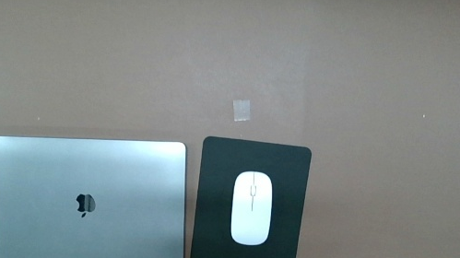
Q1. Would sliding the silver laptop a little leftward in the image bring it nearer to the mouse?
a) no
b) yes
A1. a)

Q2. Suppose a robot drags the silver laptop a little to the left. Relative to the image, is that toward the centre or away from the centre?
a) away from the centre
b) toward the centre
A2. a)

